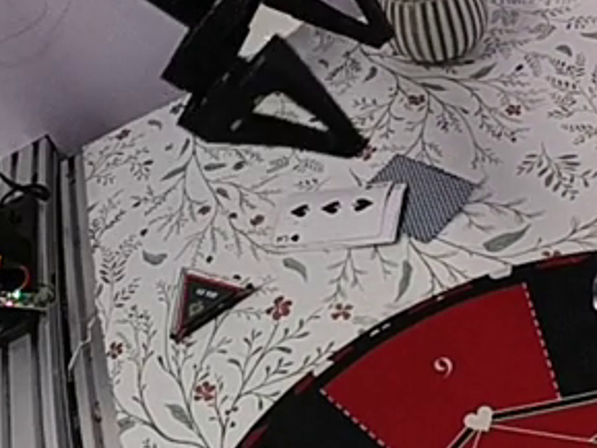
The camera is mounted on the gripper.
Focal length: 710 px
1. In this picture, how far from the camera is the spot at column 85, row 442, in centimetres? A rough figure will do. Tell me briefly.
Around 45 cm.
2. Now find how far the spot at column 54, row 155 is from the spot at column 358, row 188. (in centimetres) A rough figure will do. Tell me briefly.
I'd say 40 cm.
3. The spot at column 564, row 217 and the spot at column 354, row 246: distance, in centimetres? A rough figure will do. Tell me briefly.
They're about 15 cm apart.
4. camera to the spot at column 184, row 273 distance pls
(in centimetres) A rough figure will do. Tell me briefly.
That's 53 cm.
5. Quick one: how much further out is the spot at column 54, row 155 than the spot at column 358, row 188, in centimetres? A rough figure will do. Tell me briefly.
It's 23 cm deeper.
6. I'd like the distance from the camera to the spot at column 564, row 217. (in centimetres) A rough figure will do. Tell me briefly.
Approximately 45 cm.
